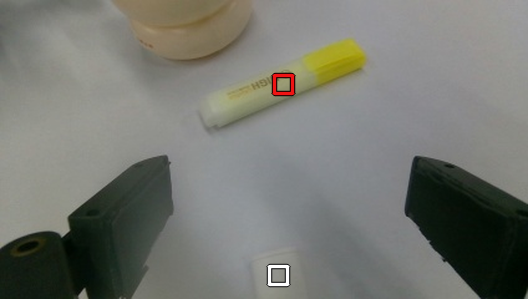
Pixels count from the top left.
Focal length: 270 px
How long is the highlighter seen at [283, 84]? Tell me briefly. About 12.0cm, I think.
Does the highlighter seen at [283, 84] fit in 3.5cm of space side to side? Yes
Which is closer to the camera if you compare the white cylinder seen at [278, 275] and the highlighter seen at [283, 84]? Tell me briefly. The white cylinder, I think.
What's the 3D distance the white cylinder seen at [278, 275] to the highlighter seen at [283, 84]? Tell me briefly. Close to 11.8cm.
